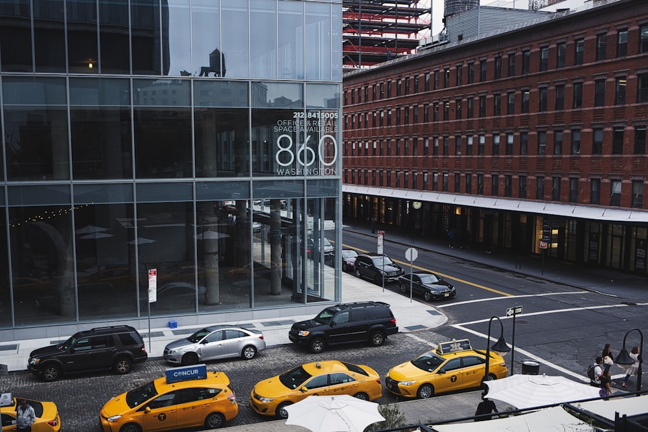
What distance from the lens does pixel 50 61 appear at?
78.9ft

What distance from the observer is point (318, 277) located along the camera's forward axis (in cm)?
2866

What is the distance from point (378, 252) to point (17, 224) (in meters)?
19.4

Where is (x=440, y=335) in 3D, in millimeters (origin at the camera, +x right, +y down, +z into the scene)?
(5023, 5148, 25375)

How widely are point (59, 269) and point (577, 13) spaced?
36.2 metres

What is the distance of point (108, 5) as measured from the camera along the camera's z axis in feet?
80.4

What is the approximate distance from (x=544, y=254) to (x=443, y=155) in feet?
48.5

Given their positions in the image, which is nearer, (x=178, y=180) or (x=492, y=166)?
(x=178, y=180)

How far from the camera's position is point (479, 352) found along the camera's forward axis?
19969 mm

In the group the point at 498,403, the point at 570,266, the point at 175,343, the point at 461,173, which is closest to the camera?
the point at 498,403

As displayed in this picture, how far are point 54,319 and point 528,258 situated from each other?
113 feet

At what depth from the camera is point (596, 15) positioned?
3947cm

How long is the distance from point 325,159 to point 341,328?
29.0 feet

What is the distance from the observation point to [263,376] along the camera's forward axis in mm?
20297

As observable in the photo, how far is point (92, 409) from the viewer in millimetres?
17328

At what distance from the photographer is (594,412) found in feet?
36.0

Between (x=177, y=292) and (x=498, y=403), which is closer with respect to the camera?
(x=498, y=403)

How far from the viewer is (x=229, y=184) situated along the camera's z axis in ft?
87.9

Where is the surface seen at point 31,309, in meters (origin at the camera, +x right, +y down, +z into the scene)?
(-12.18, 3.88, 24.59)

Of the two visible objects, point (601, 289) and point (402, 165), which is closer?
point (601, 289)

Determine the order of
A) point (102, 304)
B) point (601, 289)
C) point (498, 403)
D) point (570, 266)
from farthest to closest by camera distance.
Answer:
point (570, 266) > point (601, 289) > point (102, 304) > point (498, 403)

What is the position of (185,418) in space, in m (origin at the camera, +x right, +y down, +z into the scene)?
(-3.73, 5.42, 15.85)

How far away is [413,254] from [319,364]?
14237 millimetres
